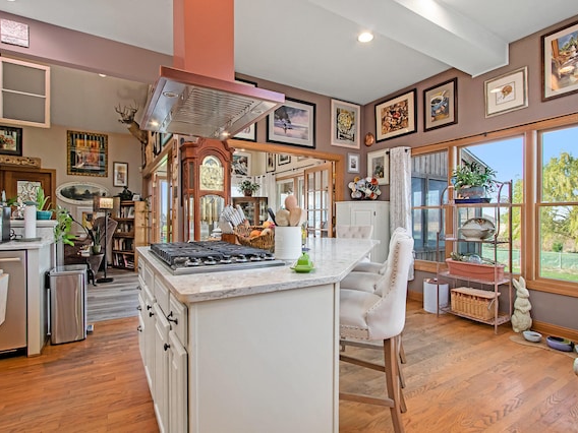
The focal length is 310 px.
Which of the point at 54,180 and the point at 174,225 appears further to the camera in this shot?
the point at 54,180

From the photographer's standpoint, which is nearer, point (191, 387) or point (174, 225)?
point (191, 387)

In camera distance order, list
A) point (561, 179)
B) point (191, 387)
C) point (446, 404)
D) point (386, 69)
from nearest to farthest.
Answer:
point (191, 387) < point (446, 404) < point (561, 179) < point (386, 69)

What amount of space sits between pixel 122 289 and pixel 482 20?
5787 mm

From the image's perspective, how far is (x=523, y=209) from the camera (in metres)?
3.27

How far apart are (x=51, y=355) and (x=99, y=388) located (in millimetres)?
867

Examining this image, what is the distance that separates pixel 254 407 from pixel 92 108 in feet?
23.2

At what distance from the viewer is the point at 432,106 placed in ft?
13.4

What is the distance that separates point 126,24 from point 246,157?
16.1ft

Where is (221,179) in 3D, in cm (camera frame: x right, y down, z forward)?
(-87, -48, 404)

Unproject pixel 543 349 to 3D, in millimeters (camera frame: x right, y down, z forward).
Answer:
(2246, 1169, 2717)

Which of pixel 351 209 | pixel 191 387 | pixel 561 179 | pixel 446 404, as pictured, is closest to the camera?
pixel 191 387

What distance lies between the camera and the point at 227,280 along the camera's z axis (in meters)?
1.18

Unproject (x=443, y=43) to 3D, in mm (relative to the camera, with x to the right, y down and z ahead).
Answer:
(1452, -1633, 2913)

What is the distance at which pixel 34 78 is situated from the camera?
3304 mm

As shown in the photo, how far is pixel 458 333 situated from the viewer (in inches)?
121

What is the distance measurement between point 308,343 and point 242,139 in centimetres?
328

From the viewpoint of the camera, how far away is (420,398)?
6.37 ft

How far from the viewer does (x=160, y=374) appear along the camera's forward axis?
4.69 feet

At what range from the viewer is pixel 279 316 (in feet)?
3.86

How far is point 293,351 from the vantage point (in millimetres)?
1206

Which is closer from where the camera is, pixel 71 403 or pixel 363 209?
pixel 71 403

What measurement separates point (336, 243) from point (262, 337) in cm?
171
